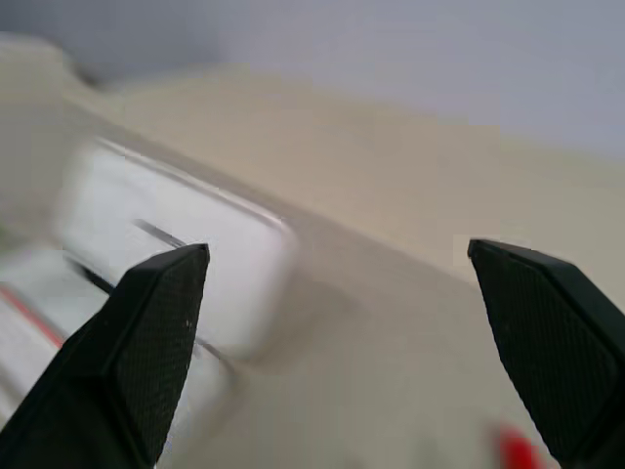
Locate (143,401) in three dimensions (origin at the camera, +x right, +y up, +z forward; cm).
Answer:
(-2.8, -2.8, 6.4)

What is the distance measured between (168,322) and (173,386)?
0.013 m

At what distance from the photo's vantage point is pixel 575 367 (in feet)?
0.206

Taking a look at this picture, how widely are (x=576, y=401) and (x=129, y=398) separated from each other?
0.237 ft

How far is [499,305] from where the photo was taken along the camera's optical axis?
0.087 metres

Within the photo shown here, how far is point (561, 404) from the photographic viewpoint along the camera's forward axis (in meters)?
0.066

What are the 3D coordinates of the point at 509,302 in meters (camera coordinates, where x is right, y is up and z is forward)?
(0.043, -0.015, 0.083)

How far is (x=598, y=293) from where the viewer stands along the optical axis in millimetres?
68

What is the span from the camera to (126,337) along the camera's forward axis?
0.061m

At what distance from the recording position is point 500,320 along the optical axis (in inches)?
3.41

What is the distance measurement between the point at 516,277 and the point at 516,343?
0.014 meters

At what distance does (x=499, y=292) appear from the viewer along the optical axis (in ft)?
0.287

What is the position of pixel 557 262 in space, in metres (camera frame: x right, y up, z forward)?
(0.050, -0.006, 0.076)

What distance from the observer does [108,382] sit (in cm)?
5.6

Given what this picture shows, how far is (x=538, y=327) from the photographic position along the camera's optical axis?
2.84 inches

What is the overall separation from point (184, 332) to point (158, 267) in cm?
1.6
